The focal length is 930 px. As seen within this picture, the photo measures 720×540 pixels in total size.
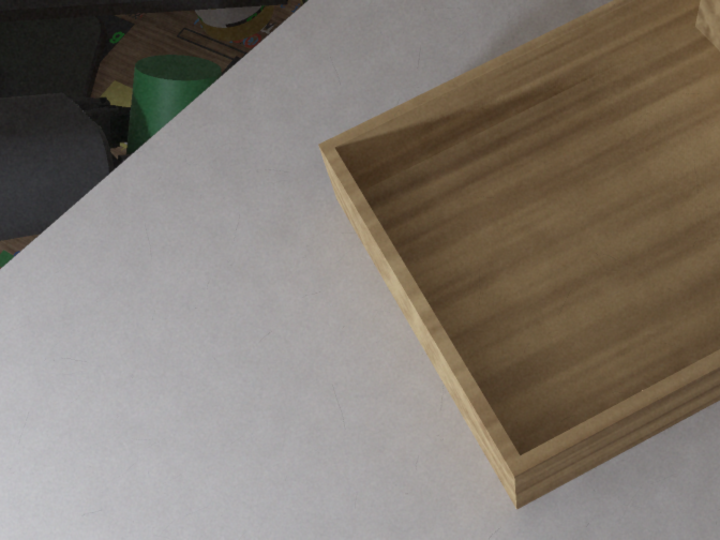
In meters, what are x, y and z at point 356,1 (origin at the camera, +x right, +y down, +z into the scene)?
(-0.001, -0.100, 0.345)

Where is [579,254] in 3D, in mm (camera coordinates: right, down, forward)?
(65, -5, 274)

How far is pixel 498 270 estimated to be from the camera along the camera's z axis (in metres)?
0.28

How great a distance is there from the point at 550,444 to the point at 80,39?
0.63m

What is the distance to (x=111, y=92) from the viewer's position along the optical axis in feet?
2.37

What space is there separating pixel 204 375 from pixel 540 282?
0.10 meters

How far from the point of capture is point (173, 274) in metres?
0.30

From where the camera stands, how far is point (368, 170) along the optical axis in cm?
29.1

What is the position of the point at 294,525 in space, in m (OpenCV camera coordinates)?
(-0.018, 0.070, 0.252)

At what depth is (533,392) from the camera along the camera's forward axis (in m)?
0.26

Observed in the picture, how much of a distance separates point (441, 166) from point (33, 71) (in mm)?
534

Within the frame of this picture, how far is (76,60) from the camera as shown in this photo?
0.73 m

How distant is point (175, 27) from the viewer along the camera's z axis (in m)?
0.74

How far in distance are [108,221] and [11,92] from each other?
1.537 feet

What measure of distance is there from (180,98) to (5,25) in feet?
1.17

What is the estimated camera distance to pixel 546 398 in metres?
0.25

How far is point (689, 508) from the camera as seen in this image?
0.24 m

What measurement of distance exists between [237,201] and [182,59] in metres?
0.24
